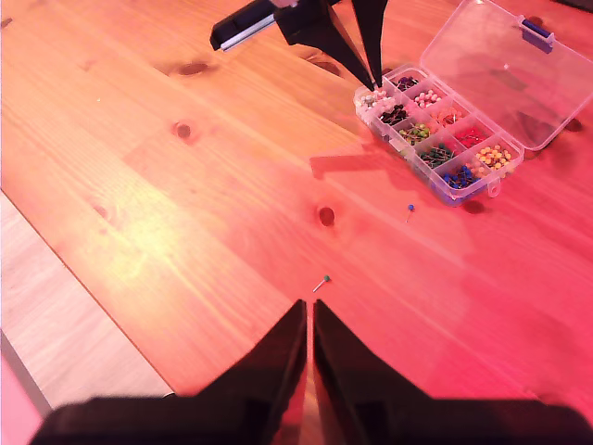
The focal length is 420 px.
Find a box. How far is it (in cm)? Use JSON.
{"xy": [517, 85], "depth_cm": 33.4}
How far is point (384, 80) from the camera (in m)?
0.34
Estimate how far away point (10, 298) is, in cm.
29.7
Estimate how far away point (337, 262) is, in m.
0.28
